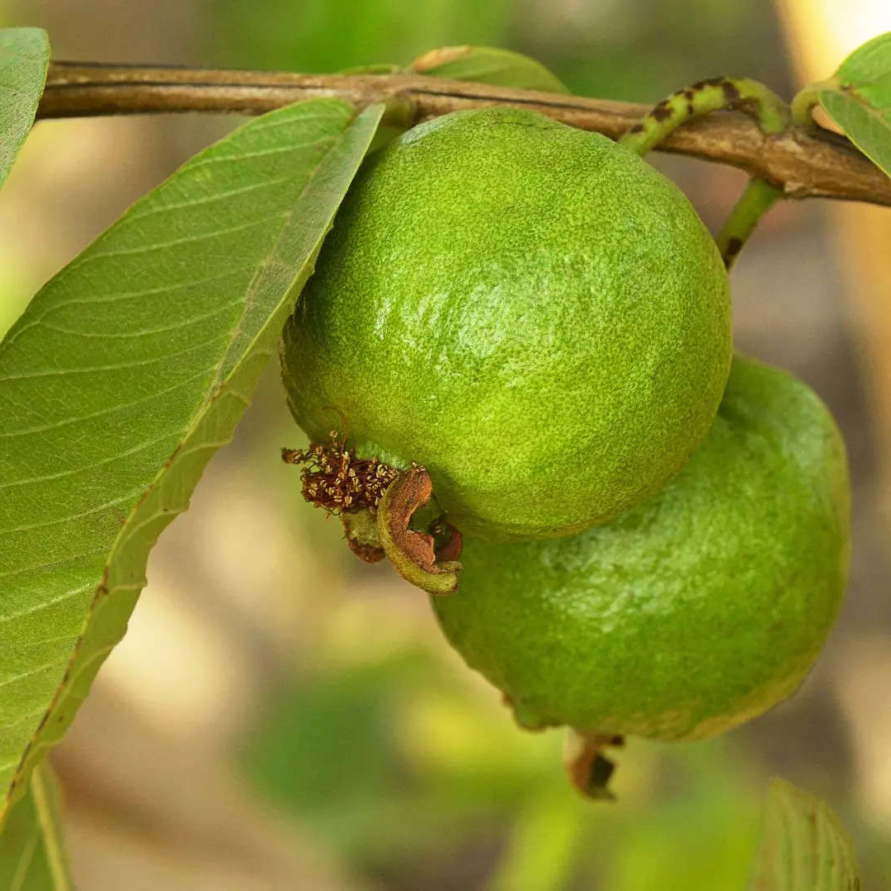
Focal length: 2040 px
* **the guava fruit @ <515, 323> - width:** 0.052 meters
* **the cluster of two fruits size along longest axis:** 0.085 meters
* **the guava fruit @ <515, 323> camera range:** 0.244 meters
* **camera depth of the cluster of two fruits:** 0.249 meters
